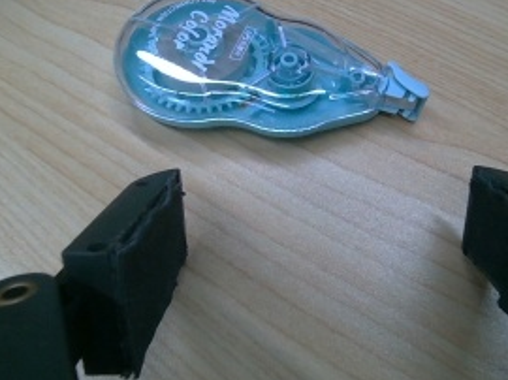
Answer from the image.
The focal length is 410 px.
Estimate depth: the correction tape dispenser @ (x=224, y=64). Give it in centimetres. 11.8cm
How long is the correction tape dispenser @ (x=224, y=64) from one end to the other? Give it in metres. 0.091m
